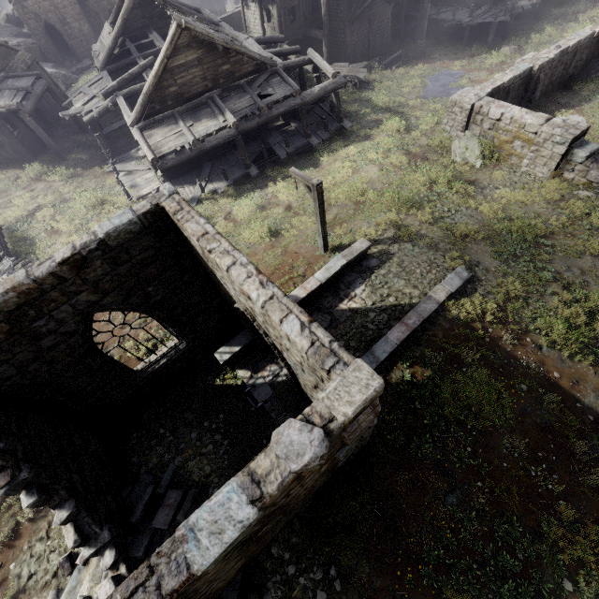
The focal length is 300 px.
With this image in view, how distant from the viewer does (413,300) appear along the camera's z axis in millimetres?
9633

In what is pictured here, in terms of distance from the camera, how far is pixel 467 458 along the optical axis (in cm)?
677

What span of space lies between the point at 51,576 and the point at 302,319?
9185 millimetres

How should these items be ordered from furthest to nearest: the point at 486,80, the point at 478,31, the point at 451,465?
the point at 478,31
the point at 486,80
the point at 451,465

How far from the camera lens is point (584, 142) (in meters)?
12.4

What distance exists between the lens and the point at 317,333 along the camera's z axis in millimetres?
4086

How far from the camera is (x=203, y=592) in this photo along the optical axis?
423 centimetres

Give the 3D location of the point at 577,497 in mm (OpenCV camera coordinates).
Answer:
(5629, 4002, 6055)

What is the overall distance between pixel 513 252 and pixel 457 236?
1.95 metres

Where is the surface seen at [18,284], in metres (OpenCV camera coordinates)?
(-5.10, -0.28, 5.43)

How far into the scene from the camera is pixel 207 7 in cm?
4538

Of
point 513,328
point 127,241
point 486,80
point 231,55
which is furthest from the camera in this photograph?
point 486,80

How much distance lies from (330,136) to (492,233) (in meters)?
11.9

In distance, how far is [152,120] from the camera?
15.6 metres

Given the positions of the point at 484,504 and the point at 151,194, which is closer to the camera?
the point at 484,504

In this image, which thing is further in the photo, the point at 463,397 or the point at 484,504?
the point at 463,397

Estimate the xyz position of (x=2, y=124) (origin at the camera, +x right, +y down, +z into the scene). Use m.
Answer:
(-18.85, -11.13, 19.00)

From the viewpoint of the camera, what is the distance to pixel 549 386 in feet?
24.8

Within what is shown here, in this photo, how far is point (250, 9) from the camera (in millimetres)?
24891

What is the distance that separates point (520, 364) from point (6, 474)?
11.6 m

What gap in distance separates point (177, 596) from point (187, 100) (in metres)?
19.4

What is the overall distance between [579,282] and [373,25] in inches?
1104

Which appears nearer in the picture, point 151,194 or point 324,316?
point 324,316
